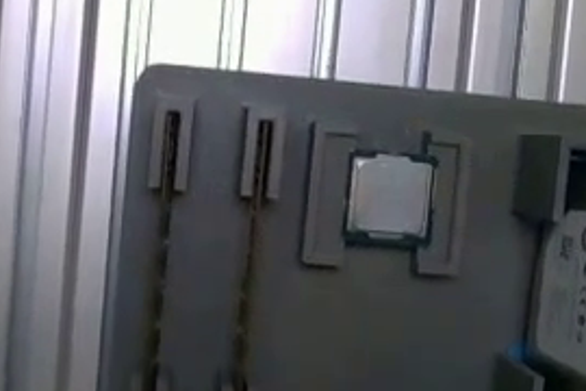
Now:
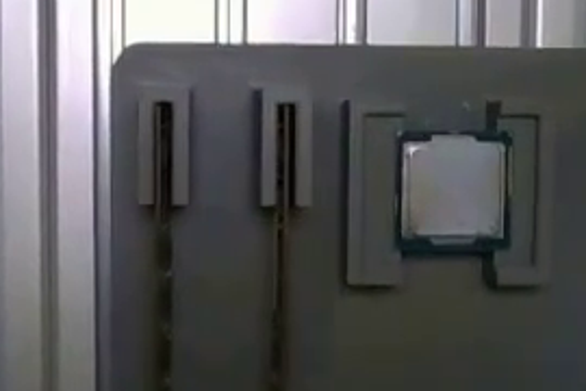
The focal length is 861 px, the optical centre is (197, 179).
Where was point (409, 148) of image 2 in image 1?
[358, 162]
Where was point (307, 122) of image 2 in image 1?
[281, 136]
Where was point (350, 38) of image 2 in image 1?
[322, 71]
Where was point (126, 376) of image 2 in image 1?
[126, 319]
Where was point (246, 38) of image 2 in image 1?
[241, 65]
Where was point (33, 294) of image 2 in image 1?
[59, 250]
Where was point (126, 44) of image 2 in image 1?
[148, 63]
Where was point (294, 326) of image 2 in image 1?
[259, 292]
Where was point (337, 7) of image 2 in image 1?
[314, 48]
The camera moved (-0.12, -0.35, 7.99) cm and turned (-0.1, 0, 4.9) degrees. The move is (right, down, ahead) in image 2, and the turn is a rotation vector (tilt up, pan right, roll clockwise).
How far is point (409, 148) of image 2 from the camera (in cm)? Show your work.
In image 1: (358, 162)
Lens distortion: small
Without the rotation = (358, 162) rotated by (0.1, 0, -4.9) degrees = (356, 147)
Parallax in x = 356 - 409 = -53 px
Pixels from centre = 356 - 197 = 159 px
Depth = (focal length × move right - pixels from centre × move ahead) / parallax = (861 × (-0.12) - 159 × 7.99) / (-53) = (-103.32 - 1270.41) / (-53) = -1373.73 / (-53) = 25.9 cm
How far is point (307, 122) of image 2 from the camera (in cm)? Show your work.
In image 1: (281, 136)
Lens distortion: small
Without the rotation = (281, 136) rotated by (0.1, 0, -4.9) degrees = (277, 127)
Parallax in x = 277 - 307 = -30 px
Pixels from centre = 277 - 197 = 80 px
Depth = (focal length × move right - pixels from centre × move ahead) / parallax = (861 × (-0.12) - 80 × 7.99) / (-30) = (-103.32 - 639.2) / (-30) = -742.52 / (-30) = 24.8 cm
